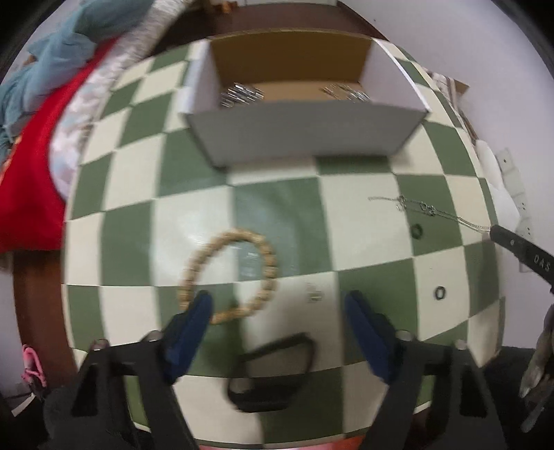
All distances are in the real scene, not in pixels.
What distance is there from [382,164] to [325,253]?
0.10 meters

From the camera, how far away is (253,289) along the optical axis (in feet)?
0.52

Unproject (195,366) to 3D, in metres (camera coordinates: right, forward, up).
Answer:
(-0.069, 0.143, -0.109)

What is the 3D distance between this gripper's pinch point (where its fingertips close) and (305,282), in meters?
0.03

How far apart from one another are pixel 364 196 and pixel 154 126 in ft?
0.78

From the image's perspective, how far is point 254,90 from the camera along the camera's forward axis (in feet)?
0.64

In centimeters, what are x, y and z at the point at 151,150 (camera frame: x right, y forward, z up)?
(-13.6, 18.4, 9.0)

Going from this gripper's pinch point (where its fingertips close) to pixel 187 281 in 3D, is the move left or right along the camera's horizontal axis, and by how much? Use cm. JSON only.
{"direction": "left", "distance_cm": 7.2}

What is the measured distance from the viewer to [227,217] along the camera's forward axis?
0.553 feet

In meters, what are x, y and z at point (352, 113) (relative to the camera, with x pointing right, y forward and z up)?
(0.050, 0.122, 0.083)

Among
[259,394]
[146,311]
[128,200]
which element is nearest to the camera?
[259,394]

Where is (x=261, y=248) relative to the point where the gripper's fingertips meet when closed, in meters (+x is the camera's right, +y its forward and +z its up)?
(-0.013, 0.028, 0.025)

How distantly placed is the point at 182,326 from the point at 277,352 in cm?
9.3

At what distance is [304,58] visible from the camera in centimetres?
17.0

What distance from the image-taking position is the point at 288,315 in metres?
0.15

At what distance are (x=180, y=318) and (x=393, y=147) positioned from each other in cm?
21.0

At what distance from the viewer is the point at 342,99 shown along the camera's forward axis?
0.19 metres

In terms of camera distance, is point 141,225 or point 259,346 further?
point 141,225

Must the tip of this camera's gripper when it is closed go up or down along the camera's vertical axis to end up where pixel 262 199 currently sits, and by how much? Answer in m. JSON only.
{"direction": "up", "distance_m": 0.064}

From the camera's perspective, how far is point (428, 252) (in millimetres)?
161

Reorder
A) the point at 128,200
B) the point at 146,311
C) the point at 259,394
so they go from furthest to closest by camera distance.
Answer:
the point at 128,200 → the point at 146,311 → the point at 259,394

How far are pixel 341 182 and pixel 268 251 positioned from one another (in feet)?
0.28

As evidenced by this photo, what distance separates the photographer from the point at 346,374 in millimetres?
141

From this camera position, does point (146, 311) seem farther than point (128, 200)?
No

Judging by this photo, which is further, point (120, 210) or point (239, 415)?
point (120, 210)

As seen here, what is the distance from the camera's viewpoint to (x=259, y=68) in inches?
7.08

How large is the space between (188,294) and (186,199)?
0.08 m
